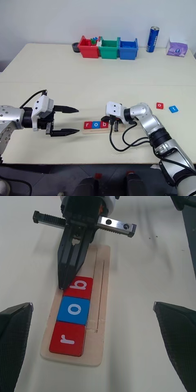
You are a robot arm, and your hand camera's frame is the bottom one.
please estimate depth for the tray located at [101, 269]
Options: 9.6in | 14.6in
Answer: 9.6in
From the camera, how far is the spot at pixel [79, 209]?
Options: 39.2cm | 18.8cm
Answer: 18.8cm
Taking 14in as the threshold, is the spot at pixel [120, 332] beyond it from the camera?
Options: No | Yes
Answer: No
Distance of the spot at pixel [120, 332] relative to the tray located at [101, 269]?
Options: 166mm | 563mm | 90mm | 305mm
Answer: 90mm
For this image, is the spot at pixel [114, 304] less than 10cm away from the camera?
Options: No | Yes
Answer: No
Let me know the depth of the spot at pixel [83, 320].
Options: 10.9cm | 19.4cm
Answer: 19.4cm
